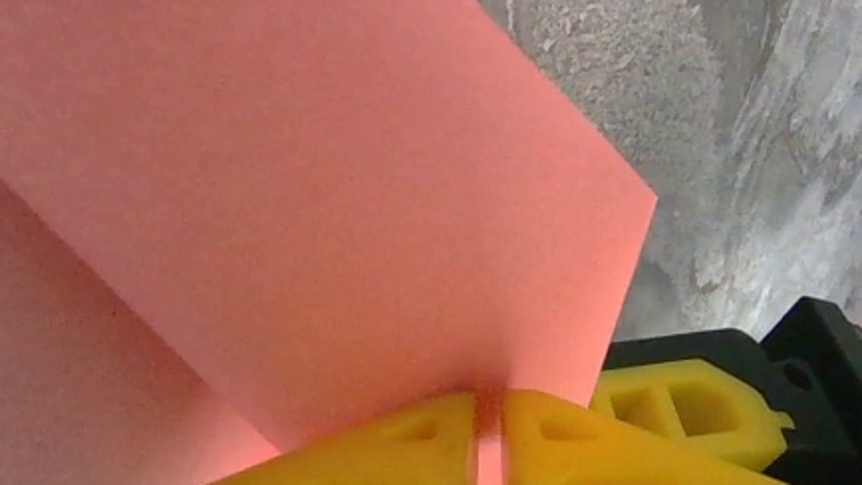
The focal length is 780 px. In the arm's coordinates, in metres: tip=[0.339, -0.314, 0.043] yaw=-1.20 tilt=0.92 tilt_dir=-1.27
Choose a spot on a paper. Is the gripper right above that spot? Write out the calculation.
Paper: at (227, 60)
Spot straight below the gripper: (334, 342)
Offset right in the image: about -0.013 m
Offset up in the image: about 0.048 m
Image right, in the arm's axes = (cos(yaw), sin(yaw)) = (cos(-1.20), sin(-1.20)) = (0.362, -0.932)
Image up, in the arm's axes = (-sin(yaw), cos(yaw)) = (0.932, 0.362)
Move = offset right * image right + offset up * image up = -0.013 * (0.362, -0.932) + 0.048 * (0.932, 0.362) = (0.040, 0.029) m
Goal = tip + move = (0.339, -0.314) + (0.040, 0.029) = (0.379, -0.285) m
Distance to move = sqrt(0.040^2 + 0.029^2) = 0.049 m
Lined up (within 0.02 m)? 0.049 >= 0.02, so no
